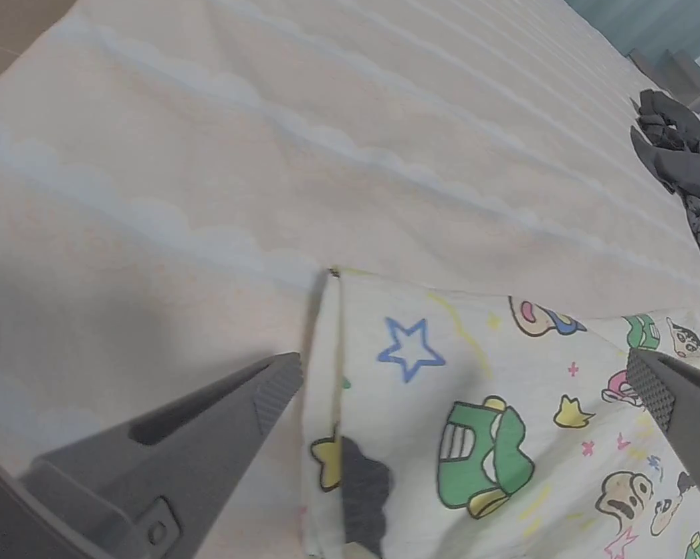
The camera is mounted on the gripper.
point 546,370 depth ... 14.0 centimeters
point 584,256 to point 546,370 straight line ... 13.9 centimeters
greater camera distance (point 549,133, point 322,450) ... Point 549,133
camera depth of point 584,256 ... 22.7 centimeters
true distance point 262,67 to point 144,169 ... 9.0 centimeters
sensor-to-point 144,169 distance ... 13.5 centimeters
